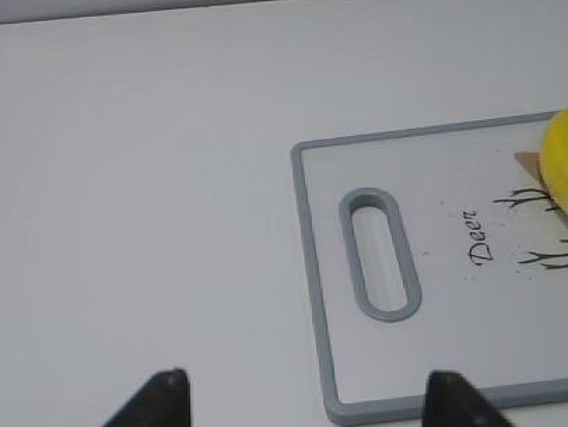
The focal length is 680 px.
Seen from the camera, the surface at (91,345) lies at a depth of 42.1 centimetres.
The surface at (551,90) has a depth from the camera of 54.9 centimetres.
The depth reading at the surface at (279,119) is 55.4 centimetres.
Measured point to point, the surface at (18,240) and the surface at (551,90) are 42.0 centimetres apart.
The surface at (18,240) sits 48.7 centimetres from the camera.
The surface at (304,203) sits 48.1 centimetres from the camera.
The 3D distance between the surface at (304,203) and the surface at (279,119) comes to 10.2 centimetres.
